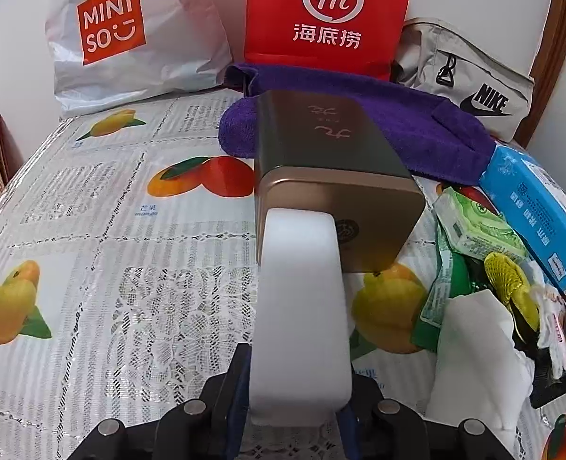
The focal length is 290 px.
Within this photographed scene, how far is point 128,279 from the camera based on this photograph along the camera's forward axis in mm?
144

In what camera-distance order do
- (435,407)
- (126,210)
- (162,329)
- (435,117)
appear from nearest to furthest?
(435,407)
(162,329)
(126,210)
(435,117)

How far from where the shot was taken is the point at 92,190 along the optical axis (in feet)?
0.648

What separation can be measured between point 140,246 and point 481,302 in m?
0.187

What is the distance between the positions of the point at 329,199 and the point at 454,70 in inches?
18.08

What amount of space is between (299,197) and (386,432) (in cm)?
9.5

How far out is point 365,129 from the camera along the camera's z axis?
0.540ft

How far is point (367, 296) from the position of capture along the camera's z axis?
0.154 meters

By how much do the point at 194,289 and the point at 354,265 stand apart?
0.090 meters

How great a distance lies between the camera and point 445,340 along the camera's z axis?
4.32 inches

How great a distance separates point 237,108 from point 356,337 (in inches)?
7.73

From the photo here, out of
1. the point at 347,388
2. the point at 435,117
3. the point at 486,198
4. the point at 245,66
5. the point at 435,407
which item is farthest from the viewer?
the point at 435,117

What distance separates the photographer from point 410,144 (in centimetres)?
23.5

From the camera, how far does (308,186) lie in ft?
0.398

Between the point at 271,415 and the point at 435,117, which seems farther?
the point at 435,117

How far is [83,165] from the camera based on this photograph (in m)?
0.224

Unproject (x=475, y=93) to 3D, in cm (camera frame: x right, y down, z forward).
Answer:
(33.1, -25.9, 38.9)

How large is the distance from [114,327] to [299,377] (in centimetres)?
10.4

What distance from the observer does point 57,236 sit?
0.161 meters

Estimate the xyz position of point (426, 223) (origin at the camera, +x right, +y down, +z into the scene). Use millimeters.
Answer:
(112, -8, 208)

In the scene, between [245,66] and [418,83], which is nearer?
[245,66]

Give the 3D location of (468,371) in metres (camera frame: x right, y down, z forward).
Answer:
(0.080, 0.057, 0.093)
